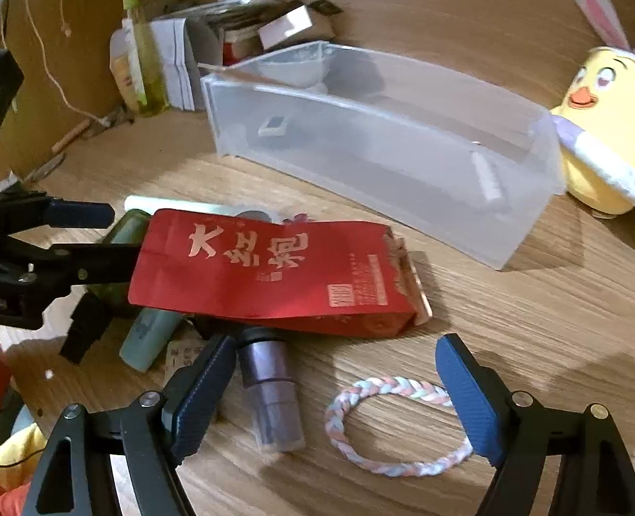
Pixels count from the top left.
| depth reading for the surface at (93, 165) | 28 cm |
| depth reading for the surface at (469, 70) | 28 cm |
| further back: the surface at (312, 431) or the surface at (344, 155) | the surface at (344, 155) |
